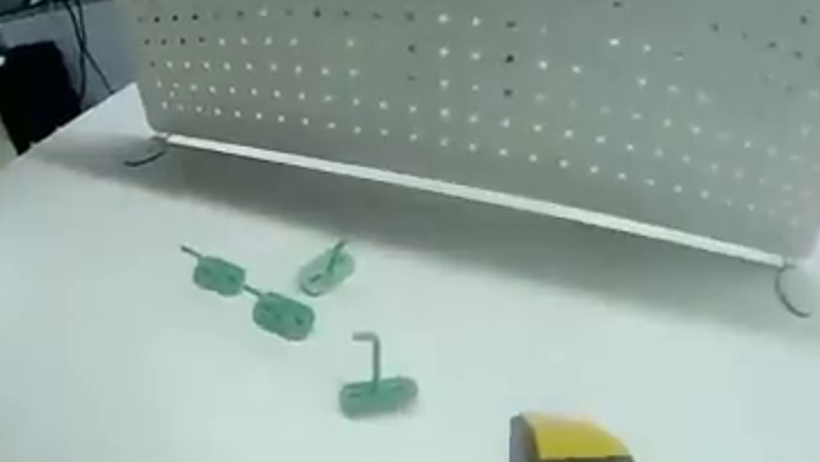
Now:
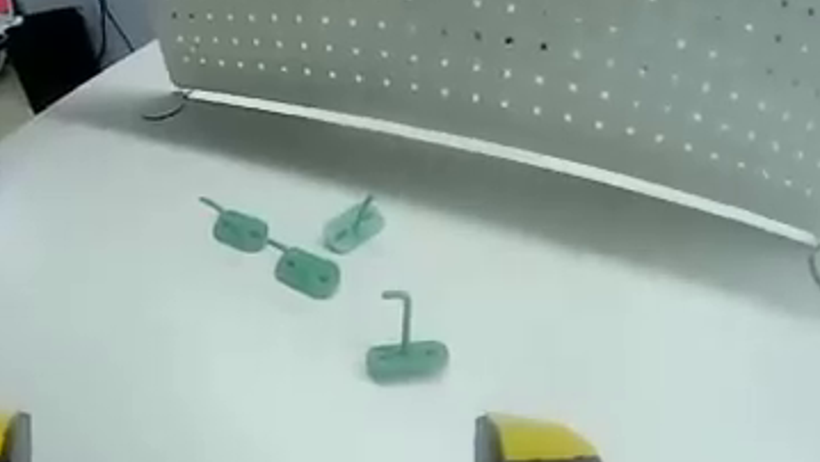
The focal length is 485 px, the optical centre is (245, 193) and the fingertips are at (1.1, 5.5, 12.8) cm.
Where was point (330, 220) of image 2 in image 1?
[304, 265]
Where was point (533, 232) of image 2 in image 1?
[501, 270]
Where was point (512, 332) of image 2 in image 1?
[479, 367]
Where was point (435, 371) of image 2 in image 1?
[405, 406]
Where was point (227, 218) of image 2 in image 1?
[206, 264]
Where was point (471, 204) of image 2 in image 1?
[440, 246]
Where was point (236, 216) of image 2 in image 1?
[214, 261]
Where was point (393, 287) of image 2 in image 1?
[364, 329]
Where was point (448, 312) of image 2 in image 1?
[417, 350]
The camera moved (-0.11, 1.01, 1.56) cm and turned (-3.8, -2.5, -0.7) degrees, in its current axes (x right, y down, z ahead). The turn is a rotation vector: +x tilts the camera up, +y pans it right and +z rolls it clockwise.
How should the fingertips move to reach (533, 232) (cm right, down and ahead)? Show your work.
In image 1: (501, 270)
Lens distortion: too large to triangulate
Depth ≈ 29.0 cm
Right of the camera ≈ 19.7 cm
Down from the camera ≈ 2.6 cm
From the fingertips = (right, down, depth) − fingertips = (19.7, 2.6, 29.0) − (1.1, 5.5, 12.8) = (18.6, -2.9, 16.2) cm
Between the fingers? no
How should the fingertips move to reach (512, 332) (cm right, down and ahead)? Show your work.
In image 1: (479, 367)
Lens distortion: too large to triangulate
Depth ≈ 23.7 cm
Right of the camera ≈ 15.2 cm
Down from the camera ≈ 7.9 cm
From the fingertips = (right, down, depth) − fingertips = (15.2, 7.9, 23.7) − (1.1, 5.5, 12.8) = (14.1, 2.4, 10.9) cm
Between the fingers? no
